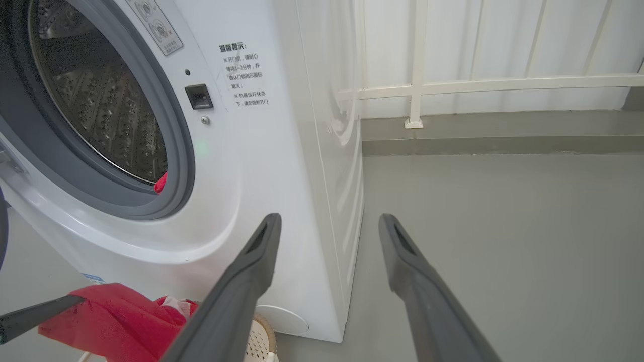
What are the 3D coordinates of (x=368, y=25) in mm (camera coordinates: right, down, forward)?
(173, -554, 876)

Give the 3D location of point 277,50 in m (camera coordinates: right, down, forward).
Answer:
(-0.030, -0.089, 0.168)

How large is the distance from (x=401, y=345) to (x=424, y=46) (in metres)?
0.882

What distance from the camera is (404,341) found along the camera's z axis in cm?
42.2

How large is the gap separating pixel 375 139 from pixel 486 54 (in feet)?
1.617

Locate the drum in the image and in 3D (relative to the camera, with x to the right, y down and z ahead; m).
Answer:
(100,100), at (-0.433, -0.155, 0.469)

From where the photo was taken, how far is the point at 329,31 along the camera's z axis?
0.891ft

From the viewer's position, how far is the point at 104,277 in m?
0.484

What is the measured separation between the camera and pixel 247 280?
0.232ft

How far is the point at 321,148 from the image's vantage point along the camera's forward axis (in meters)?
0.251

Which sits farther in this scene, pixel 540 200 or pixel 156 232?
pixel 540 200

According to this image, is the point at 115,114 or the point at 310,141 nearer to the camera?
the point at 310,141

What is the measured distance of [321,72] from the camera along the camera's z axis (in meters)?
0.246

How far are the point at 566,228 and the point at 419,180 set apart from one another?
36.9cm

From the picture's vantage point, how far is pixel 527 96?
36.76 inches

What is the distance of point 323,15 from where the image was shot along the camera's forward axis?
246 mm

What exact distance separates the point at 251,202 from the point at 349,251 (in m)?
0.248

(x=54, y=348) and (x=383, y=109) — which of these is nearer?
(x=54, y=348)
